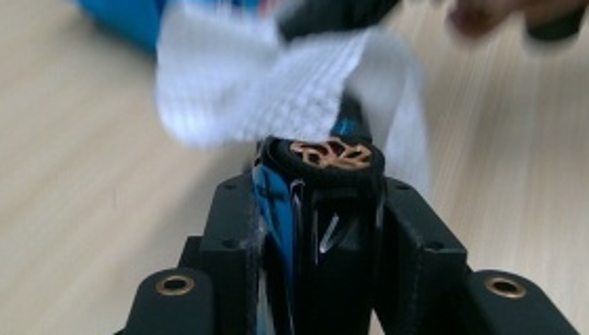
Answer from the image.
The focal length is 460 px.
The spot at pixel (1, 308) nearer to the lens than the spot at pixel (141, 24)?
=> Yes
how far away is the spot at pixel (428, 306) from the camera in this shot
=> ~7.1 cm
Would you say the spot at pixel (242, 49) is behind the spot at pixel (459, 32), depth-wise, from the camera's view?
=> No
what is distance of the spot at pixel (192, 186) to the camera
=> ~22.0 cm
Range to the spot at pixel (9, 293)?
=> ~17.7 cm
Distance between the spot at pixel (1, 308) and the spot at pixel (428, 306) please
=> ~17.4 cm
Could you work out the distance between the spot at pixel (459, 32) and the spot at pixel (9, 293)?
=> ~23.2 cm
